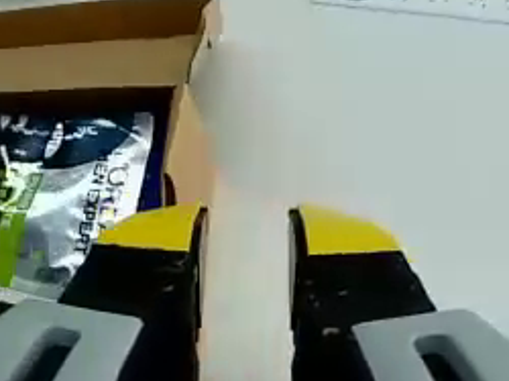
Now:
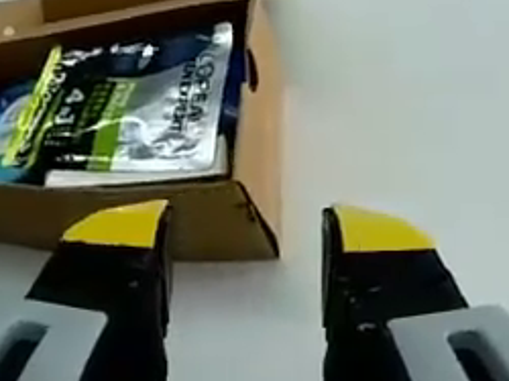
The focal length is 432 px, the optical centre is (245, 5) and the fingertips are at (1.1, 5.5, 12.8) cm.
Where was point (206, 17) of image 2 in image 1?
[126, 102]
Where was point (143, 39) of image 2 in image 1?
[54, 120]
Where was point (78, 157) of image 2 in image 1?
out of view
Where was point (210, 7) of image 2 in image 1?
[132, 90]
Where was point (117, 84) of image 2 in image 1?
[21, 172]
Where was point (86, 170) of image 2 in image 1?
out of view
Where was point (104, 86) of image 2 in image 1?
[8, 173]
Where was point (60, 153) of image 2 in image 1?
out of view
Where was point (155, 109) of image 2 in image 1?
[61, 213]
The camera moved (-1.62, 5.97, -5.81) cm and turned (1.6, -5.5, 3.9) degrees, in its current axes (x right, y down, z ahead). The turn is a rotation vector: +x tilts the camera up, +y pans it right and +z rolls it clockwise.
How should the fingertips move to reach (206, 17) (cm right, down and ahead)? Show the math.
In image 1: (126, 102)
Lens distortion: small
Corrected for the turn = (126, 102) rotated by (-1.6, 5.5, -3.9) degrees = (176, 119)
Parallax in y = 119 - 17 = 102 px
Pixels from centre = 119 - 5 = 114 px
Depth = (focal length * move down - pixels from centre * move ahead) / parallax = (432 * 5.97 - 114 * (-5.81)) / 102 = (2579.04 - (-662.34)) / 102 = 3241.38 / 102 = 31.8 cm
Right of the camera = (x - centre x) * depth / focal length = (206 - 245) * 31.8 / 432 = -2.9 cm
Down from the camera = (y - centre y) * depth / focal length = (17 - 5) * 31.8 / 432 = 0.9 cm
Offset = (right, down, depth) - fingertips = (-2.9, 0.9, 31.8) - (1.1, 5.5, 12.8) = (-4.0, -4.6, 19.0) cm
If I closed now, would that point be between the fingertips? no
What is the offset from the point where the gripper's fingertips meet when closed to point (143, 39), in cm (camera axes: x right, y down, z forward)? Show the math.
In image 1: (54, 120)
Lens distortion: too large to triangulate
Depth: about 32.3 cm
Right of the camera: about -7.8 cm
Down from the camera: about 2.6 cm
Offset = (right, down, depth) - fingertips = (-7.8, 2.6, 32.3) - (1.1, 5.5, 12.8) = (-8.9, -2.9, 19.5) cm
If I closed now, would that point be between the fingertips? no
